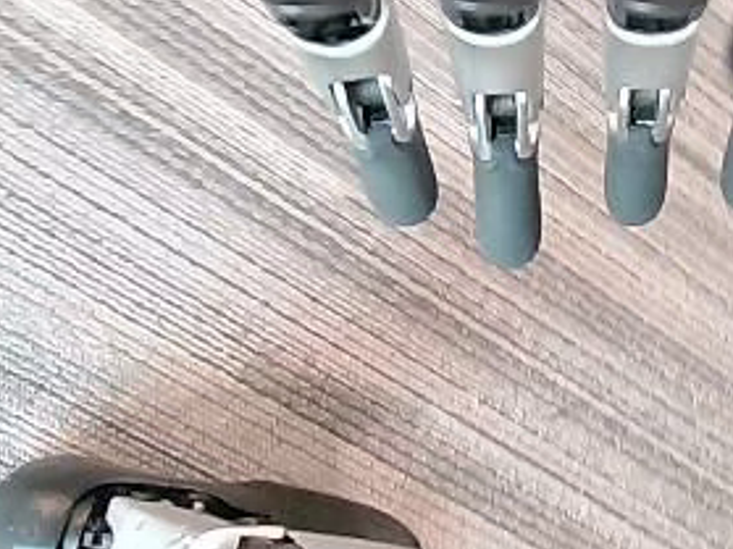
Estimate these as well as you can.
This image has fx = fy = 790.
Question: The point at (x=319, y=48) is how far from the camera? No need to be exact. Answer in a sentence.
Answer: The depth is 13 cm.

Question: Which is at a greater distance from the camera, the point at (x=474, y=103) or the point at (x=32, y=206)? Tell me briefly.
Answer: Looks like the point at (x=32, y=206).

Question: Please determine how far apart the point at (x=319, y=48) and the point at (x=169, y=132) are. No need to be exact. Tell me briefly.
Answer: Roughly 34 cm.

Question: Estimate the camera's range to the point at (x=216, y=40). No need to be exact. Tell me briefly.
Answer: Roughly 47 cm from the viewpoint.

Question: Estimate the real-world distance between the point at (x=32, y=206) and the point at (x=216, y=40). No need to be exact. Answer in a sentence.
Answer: That's roughly 13 cm.

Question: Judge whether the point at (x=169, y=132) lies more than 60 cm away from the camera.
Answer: no

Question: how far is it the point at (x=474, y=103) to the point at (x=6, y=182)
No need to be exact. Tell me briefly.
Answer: Approximately 35 cm.

